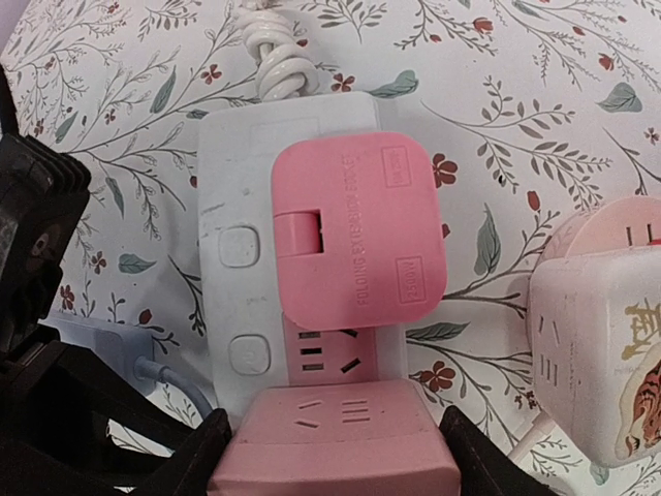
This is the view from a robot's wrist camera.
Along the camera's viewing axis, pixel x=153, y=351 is 7.2 in out.
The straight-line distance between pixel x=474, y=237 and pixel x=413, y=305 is 2.6 in.
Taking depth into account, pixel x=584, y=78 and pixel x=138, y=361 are 11.4 in apart.
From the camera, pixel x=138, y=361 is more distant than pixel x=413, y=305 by 2.5 in.
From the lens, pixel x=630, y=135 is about 5.4 in away.
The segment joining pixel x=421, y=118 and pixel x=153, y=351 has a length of 7.7 in.
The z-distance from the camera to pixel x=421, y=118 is 6.3 in.
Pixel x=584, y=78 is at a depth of 5.7 in.
